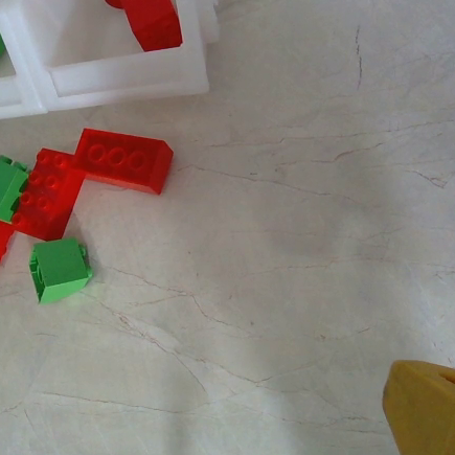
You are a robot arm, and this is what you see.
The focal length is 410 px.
<question>Suppose an object were set at the exact midpoint of the red lego @ 118,159 and the green brick @ 2,180. Would it show up right of the red lego @ 118,159 in the image?</question>
<answer>No</answer>
<question>Would moving the red lego @ 118,159 a bit to the left, as the camera sees it, bring it sideways closer to the green brick @ 2,180?</question>
<answer>Yes</answer>
<question>Quick one, camera's view: which side of the green lego @ 60,269 is farther from the gripper, left or right?</question>
<answer>Left</answer>
